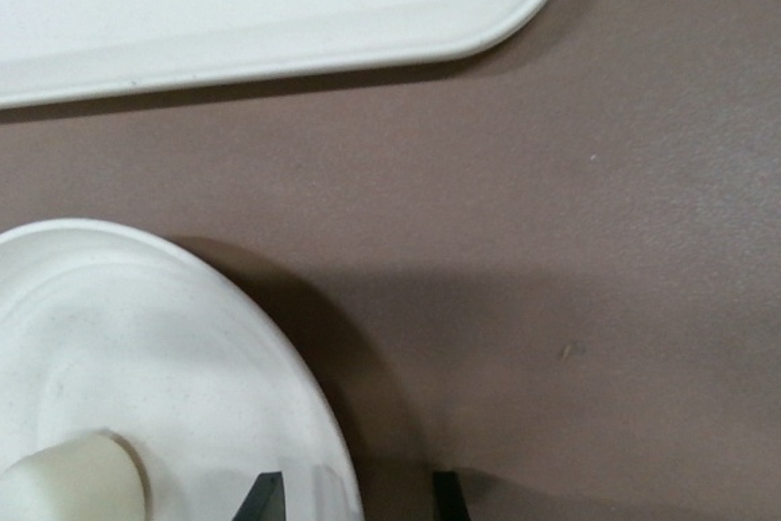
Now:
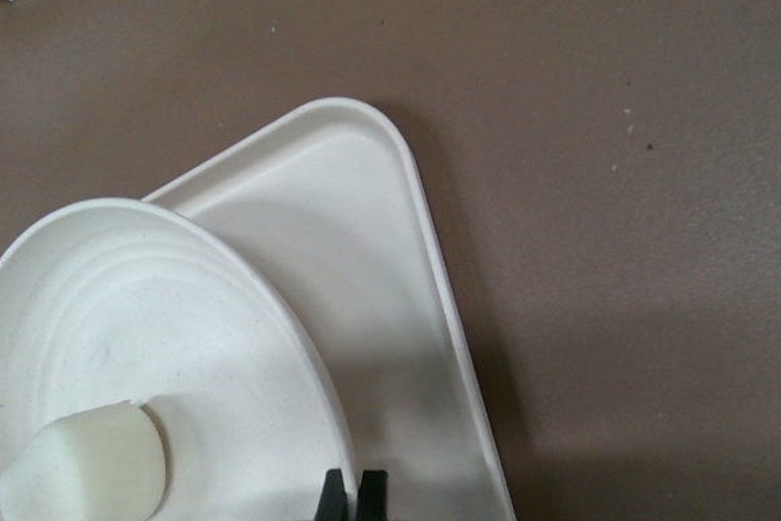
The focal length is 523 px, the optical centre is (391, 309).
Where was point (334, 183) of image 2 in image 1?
out of view
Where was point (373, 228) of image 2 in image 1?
out of view
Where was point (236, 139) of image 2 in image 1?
out of view
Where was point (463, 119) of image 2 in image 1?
out of view
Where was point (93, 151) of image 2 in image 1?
out of view
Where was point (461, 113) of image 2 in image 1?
out of view
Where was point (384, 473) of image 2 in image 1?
on the gripper
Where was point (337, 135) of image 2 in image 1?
out of view
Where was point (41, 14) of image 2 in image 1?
out of view
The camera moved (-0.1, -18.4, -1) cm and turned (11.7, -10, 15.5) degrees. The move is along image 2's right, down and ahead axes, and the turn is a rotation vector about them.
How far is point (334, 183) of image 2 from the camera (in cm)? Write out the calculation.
Match in image 1: out of view, so can't triangulate
Depth: about 18.5 cm
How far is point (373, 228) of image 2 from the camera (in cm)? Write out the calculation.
Match in image 1: out of view, so can't triangulate
Depth: about 17.9 cm
